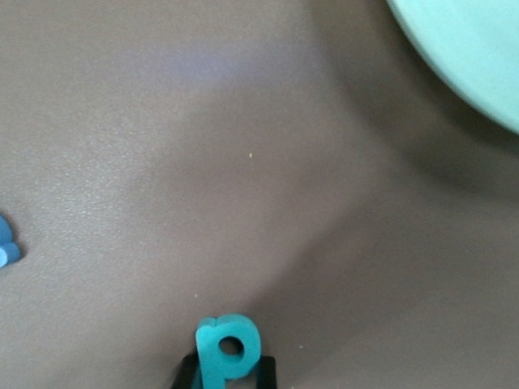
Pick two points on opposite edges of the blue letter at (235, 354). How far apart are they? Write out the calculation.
Real span ≈ 2.4 cm
Edge pixels: (199, 360), (260, 350)
Span in pixels = √((260 − 199)² + (360 − 350)²) = 62 px
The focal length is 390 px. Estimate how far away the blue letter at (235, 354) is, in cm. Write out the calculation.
Distance = focal length × real span ÷ span in pixels = 390 × 2.4 ÷ 62 = 15.1 cm
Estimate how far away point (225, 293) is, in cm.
15.4
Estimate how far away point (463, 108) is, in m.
0.145
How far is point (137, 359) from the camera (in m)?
0.156
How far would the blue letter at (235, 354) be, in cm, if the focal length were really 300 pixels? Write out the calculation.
Distance = focal length × real span ÷ span in pixels = 300 × 2.4 ÷ 62 = 11.6 cm
